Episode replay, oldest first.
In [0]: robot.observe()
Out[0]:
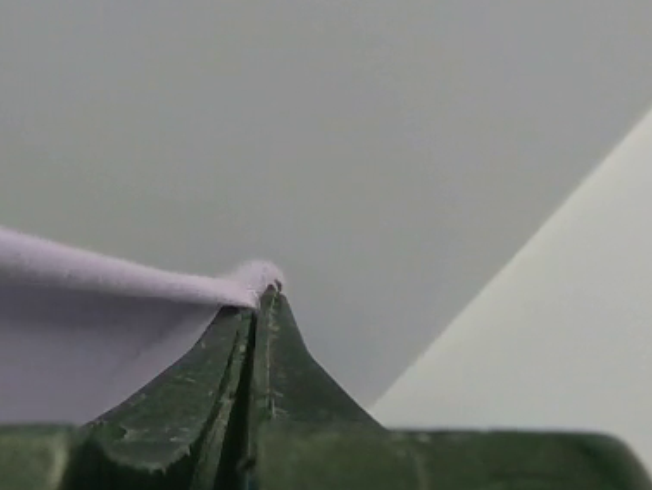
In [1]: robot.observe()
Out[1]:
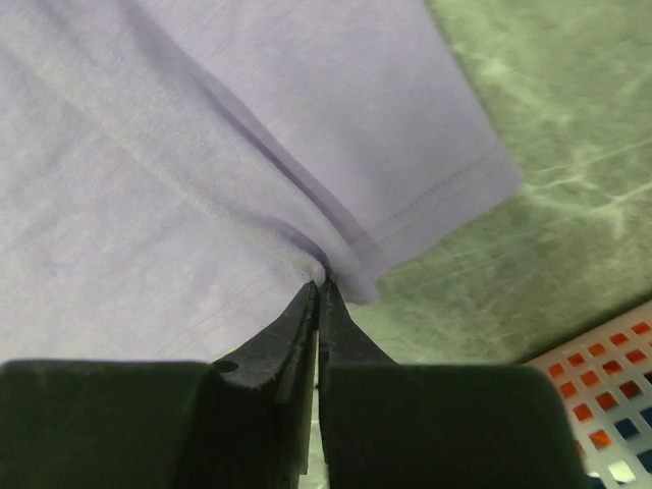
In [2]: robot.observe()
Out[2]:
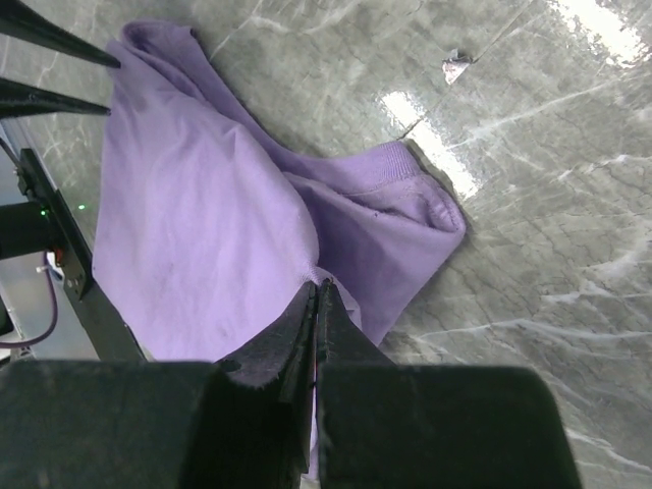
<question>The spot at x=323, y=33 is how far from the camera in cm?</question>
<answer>18.9 centimeters from the camera.</answer>
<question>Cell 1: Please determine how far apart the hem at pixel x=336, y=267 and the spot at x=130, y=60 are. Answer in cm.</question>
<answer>Best guess: 10.5 centimeters.</answer>
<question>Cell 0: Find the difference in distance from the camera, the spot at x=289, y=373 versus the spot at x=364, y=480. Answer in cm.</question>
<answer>6.6 centimeters behind.</answer>
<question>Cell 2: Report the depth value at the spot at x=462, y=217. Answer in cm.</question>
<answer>Around 16.5 centimeters.</answer>
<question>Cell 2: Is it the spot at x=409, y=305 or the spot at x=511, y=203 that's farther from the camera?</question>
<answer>My answer is the spot at x=409, y=305.</answer>
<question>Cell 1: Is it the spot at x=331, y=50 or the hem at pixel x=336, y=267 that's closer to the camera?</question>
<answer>Closer: the spot at x=331, y=50</answer>
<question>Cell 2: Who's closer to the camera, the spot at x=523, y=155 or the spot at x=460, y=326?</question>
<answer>Looks like the spot at x=523, y=155.</answer>
